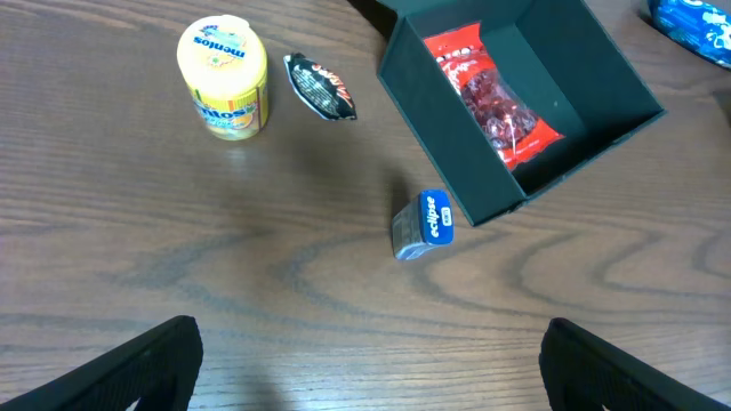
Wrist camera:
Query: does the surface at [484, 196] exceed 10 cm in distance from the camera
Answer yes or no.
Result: yes
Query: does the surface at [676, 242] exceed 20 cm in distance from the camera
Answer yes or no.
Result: yes
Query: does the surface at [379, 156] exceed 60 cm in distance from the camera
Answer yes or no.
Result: no
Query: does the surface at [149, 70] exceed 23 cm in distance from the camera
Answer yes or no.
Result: yes
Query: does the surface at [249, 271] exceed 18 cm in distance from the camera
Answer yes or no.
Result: yes
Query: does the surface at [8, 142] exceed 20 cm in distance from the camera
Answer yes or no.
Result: yes
